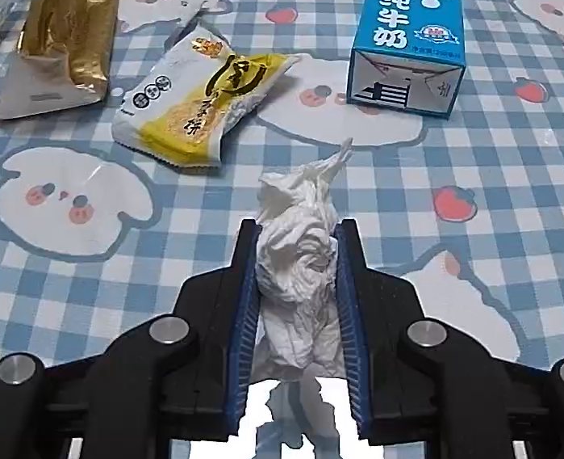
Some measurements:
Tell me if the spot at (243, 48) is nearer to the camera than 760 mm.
yep
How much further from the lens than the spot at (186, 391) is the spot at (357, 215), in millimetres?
178 mm
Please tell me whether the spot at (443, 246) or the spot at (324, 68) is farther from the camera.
the spot at (324, 68)
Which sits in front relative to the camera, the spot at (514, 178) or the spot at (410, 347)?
the spot at (410, 347)
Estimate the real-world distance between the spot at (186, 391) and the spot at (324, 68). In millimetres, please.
274 mm
